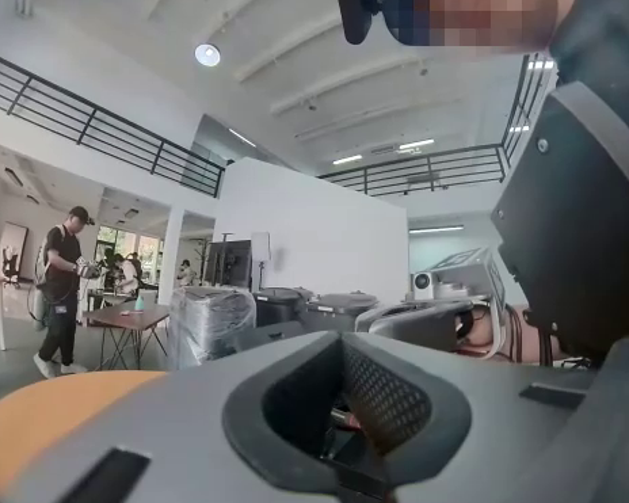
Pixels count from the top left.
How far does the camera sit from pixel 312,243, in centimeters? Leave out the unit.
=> 341.6
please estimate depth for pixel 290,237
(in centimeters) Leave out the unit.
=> 368.6
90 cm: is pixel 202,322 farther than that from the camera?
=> Yes
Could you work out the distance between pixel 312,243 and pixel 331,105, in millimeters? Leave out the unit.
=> 5322
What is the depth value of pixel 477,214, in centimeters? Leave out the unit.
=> 347.4
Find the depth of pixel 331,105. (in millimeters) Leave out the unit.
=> 5776
